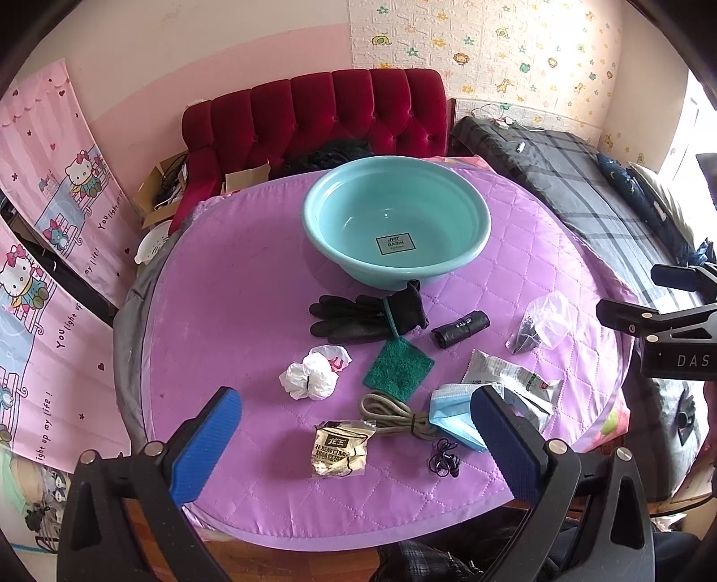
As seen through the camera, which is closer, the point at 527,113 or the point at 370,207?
the point at 370,207

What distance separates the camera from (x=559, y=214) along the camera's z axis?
2.561 ft

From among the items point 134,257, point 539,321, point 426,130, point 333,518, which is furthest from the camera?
point 134,257

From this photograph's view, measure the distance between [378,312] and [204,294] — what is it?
0.953 ft

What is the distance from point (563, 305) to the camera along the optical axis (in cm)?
28.1

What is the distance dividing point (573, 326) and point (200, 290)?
62.2 centimetres

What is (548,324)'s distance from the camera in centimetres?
28.5

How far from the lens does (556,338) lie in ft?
0.94

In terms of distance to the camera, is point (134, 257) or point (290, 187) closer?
point (290, 187)

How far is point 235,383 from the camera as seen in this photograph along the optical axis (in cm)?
34.2

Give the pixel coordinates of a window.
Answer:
[699, 117]

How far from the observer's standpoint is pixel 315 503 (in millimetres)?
263

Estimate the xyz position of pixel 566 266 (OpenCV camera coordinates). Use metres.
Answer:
(0.396, -0.082, 0.395)

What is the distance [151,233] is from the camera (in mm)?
959

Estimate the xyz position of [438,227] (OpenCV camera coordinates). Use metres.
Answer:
(0.149, -0.144, 0.452)

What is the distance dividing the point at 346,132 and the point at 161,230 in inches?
36.49

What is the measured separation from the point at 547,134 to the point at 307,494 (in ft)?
6.71

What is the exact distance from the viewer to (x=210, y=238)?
47.8 cm
